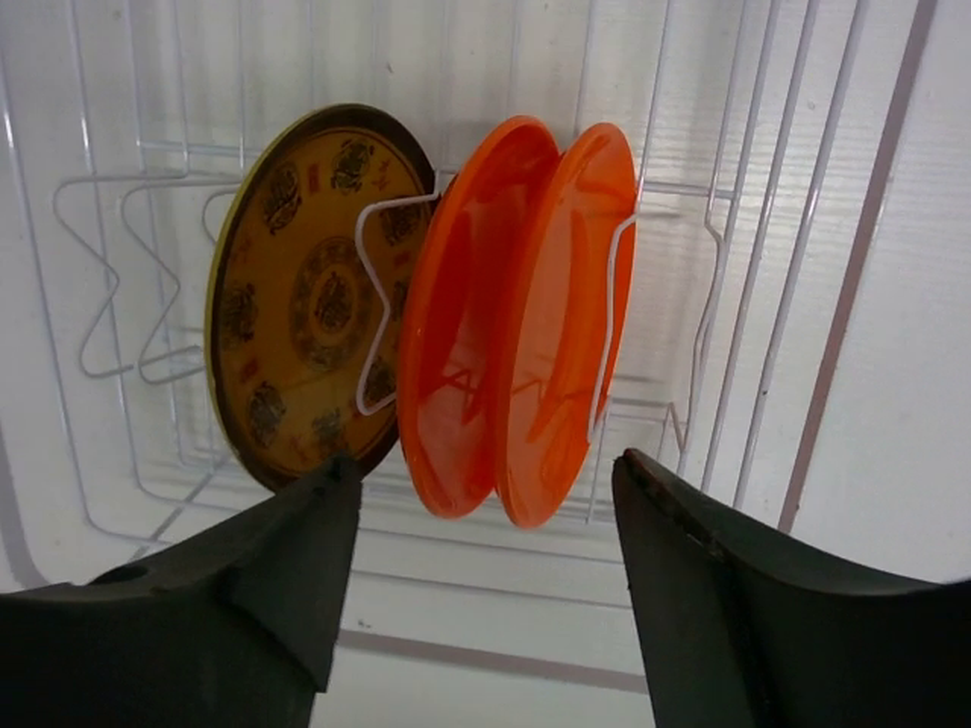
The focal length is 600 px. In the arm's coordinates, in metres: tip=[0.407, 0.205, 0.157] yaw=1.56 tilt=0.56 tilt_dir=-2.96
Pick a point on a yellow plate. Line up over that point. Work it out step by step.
Yellow plate: pixel (292, 302)
Spot straight below the gripper: (494, 428)
Gap right in the picture ≈ -0.078 m
Gap up in the picture ≈ 0.027 m
Picture right, in the arm's axes = (cos(yaw), sin(yaw)) = (cos(1.56), sin(1.56)) = (0.011, 1.000)
Picture up, in the arm's axes = (-sin(yaw), cos(yaw)) = (-1.000, 0.011)
Move = gap right × picture right + gap up × picture up = -0.078 × (0.011, 1.000) + 0.027 × (-1.000, 0.011) = (-0.028, -0.078) m
Goal = tip + move = (0.407, 0.205) + (-0.028, -0.078) = (0.379, 0.127) m
Length of the move = √((-0.028)² + (-0.078)²) = 0.083 m
Lined up already (within 0.02 m)? 0.083 ≥ 0.02, so no
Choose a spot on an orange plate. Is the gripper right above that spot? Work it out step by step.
Orange plate: pixel (446, 357)
Spot straight below the gripper: (494, 428)
Gap right in the picture ≈ -0.017 m
Gap up in the picture ≈ 0.015 m
Picture right, in the arm's axes = (cos(yaw), sin(yaw)) = (cos(1.56), sin(1.56)) = (0.011, 1.000)
Picture up, in the arm's axes = (-sin(yaw), cos(yaw)) = (-1.000, 0.011)
Move = gap right × picture right + gap up × picture up = -0.017 × (0.011, 1.000) + 0.015 × (-1.000, 0.011) = (-0.015, -0.017) m
Goal = tip + move = (0.407, 0.205) + (-0.015, -0.017) = (0.392, 0.188) m
Length of the move = √((-0.015)² + (-0.017)²) = 0.023 m
Lined up (within 0.02 m)? 0.023 ≥ 0.02, so no
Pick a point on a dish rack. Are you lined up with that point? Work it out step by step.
Dish rack: pixel (140, 122)
Spot straight below the gripper: (494, 428)
Gap right in the picture ≈ -0.192 m
Gap up in the picture ≈ 0.099 m
Picture right, in the arm's axes = (cos(yaw), sin(yaw)) = (cos(1.56), sin(1.56)) = (0.011, 1.000)
Picture up, in the arm's axes = (-sin(yaw), cos(yaw)) = (-1.000, 0.011)
Move = gap right × picture right + gap up × picture up = -0.192 × (0.011, 1.000) + 0.099 × (-1.000, 0.011) = (-0.101, -0.191) m
Goal = tip + move = (0.407, 0.205) + (-0.101, -0.191) = (0.306, 0.014) m
Length of the move = √((-0.101)² + (-0.191)²) = 0.216 m
Lined up (within 0.02 m)? 0.216 ≥ 0.02, so no
